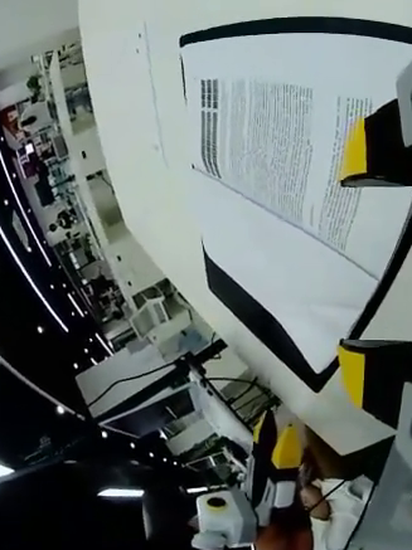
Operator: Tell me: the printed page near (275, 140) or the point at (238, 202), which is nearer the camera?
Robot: The printed page near (275, 140).
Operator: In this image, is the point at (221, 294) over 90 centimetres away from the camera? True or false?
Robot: False.
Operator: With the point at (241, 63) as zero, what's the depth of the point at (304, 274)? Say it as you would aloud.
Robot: Nine centimetres.
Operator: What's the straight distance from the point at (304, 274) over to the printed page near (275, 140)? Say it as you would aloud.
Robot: Fifteen centimetres.
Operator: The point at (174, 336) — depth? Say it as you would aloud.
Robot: Four hundred twenty-one centimetres.
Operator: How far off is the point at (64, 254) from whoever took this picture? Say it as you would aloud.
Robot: Five hundred seventeen centimetres.
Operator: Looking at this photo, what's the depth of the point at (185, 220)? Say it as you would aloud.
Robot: Fifty-two centimetres.
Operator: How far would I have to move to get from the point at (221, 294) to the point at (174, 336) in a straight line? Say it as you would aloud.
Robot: Three hundred eighty-two centimetres.
